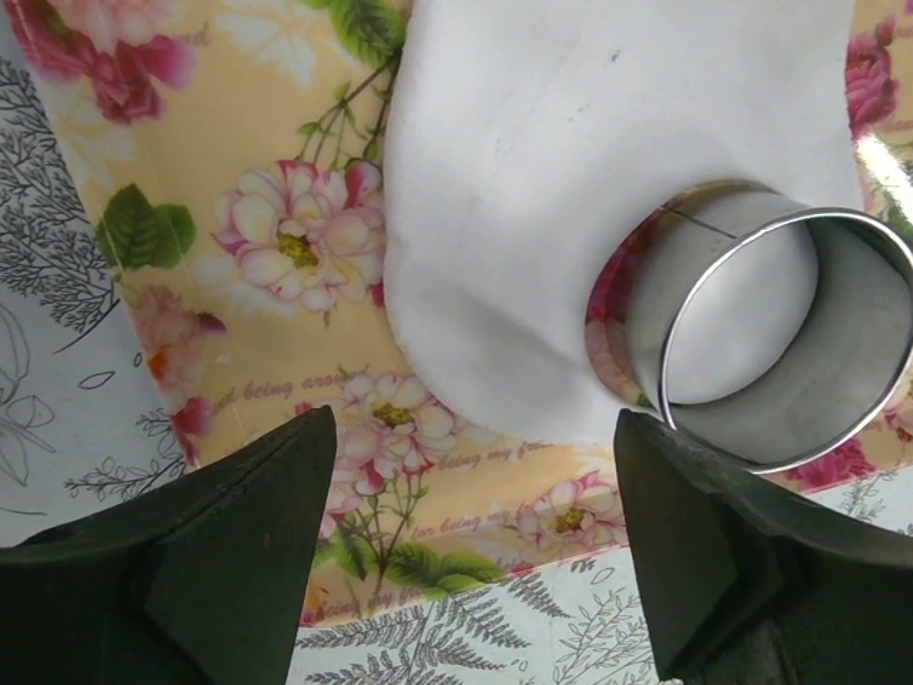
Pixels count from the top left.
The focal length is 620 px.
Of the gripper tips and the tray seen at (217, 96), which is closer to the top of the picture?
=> the tray seen at (217, 96)
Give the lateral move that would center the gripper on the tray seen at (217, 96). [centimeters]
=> left 5.5 centimetres
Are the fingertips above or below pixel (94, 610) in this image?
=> above
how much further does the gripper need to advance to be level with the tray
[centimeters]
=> 4.3 centimetres
